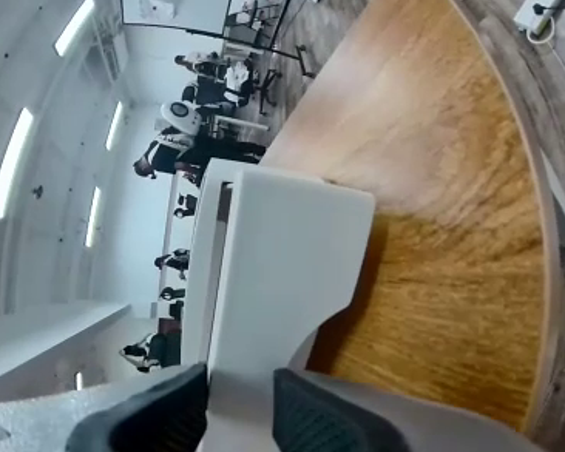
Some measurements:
Next, the distance between the point at 81,96 and the point at 331,216. Report lengths in centimetres. Just the number.
595.5
Quick check: how far is the point at 400,209 from the point at 141,395, in centimetres? Just the number.
12.5
How far is the point at 281,147 located from the point at 306,341, in centimetres? Just the number.
22.1
is the point at 400,209 more distant from the lens than the point at 141,395
True or false?
True.
How far away does the point at 306,341 sit from the point where this was shot, in centimetres? Just the number.
10.3
Quick one: depth of the point at 331,216, in centimetres? Just the number.
10.3
Estimate the camera's range to the point at 81,96. Report lengths in centimetres. Just the number.
345.8
Compute the depth of the point at 300,333 in camera coordinates. Report lengths in centimetres. Just the number.
10.2
